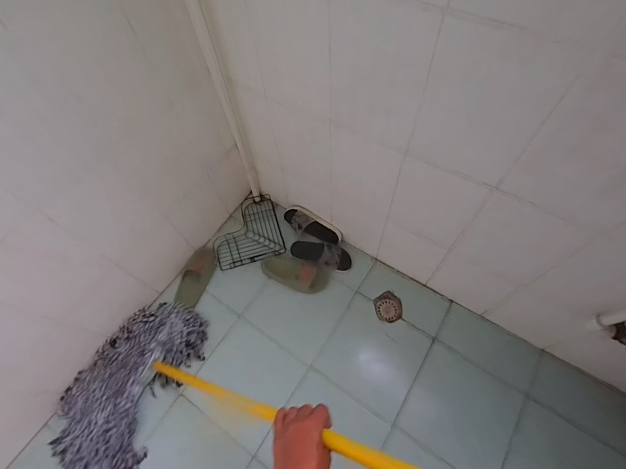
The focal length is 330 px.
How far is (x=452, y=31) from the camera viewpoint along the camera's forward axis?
0.487m

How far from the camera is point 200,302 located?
1.172 metres

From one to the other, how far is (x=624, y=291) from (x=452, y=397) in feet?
1.875

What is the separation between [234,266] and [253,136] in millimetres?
494

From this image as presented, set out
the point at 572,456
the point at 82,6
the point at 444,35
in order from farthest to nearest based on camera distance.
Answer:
the point at 572,456 > the point at 82,6 > the point at 444,35

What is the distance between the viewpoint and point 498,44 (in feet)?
1.501

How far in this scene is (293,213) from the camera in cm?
125.5

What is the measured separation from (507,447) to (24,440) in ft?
4.765

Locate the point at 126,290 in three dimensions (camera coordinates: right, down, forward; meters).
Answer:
(-0.600, 0.179, 1.055)

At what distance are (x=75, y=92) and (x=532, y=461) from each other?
5.005 ft

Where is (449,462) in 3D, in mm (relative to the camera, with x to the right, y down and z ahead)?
(392, 651, 944)

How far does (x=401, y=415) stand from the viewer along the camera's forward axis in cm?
99.6

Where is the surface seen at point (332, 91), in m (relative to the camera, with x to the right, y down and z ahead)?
(0.043, -0.313, 0.711)

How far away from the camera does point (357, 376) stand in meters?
1.049

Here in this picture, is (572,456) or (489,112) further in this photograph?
(572,456)

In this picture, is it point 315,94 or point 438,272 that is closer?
point 315,94

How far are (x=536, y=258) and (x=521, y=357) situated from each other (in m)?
0.422

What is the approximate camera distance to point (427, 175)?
754mm

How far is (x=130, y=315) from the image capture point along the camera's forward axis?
3.661 feet

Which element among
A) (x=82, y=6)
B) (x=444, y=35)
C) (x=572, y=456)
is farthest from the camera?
(x=572, y=456)

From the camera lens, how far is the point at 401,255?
110.5cm

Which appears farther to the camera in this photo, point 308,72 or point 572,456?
point 572,456

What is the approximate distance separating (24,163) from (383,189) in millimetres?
810
